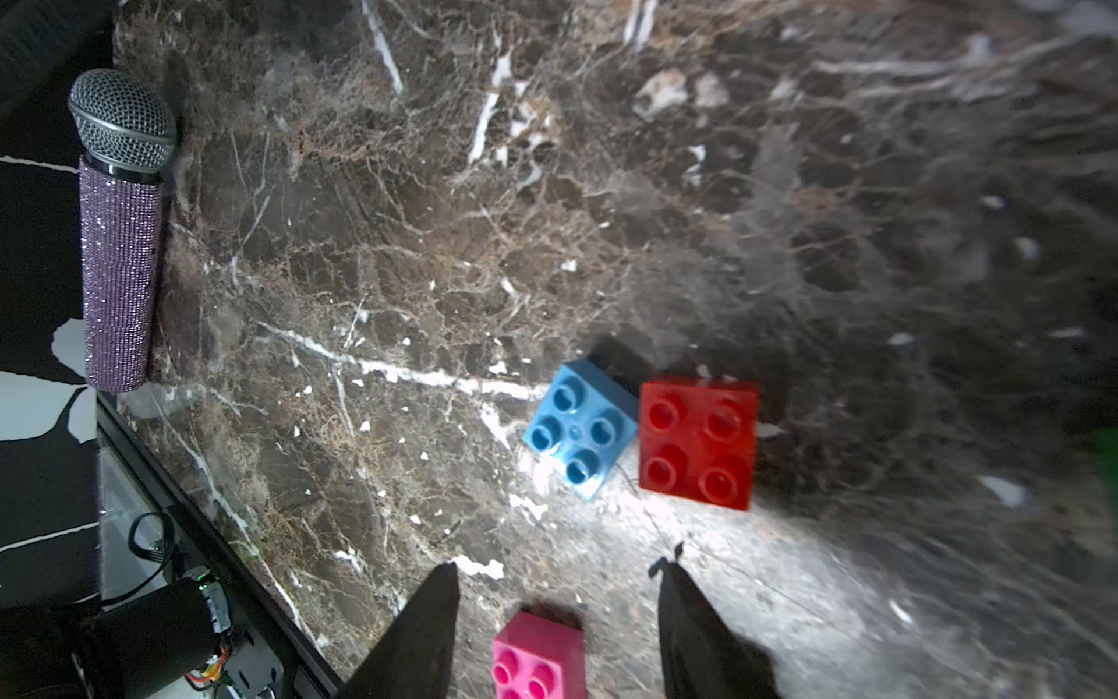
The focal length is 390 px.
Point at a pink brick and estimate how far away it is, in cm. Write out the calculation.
Location: (538, 656)
Endpoints: (492, 654), (584, 654)
Span in pixels = 584 - 492 = 92 px
Real span ~ 3.7 cm
Distance from the camera = focal length * real span / span in pixels = 390 * 3.7 / 92 = 15.7 cm
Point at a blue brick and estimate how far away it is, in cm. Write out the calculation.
Location: (579, 426)
Endpoints: (554, 466), (612, 380)
Span in pixels = sqrt((612 - 554)**2 + (466 - 380)**2) = 104 px
Real span ~ 3.5 cm
Distance from the camera = focal length * real span / span in pixels = 390 * 3.5 / 104 = 13.1 cm
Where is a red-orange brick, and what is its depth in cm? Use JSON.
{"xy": [699, 445], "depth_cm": 11.3}
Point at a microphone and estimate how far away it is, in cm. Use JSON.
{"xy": [118, 242], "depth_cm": 28.8}
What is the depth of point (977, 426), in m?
0.098
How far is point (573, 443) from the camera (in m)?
0.132
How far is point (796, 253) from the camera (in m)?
0.113
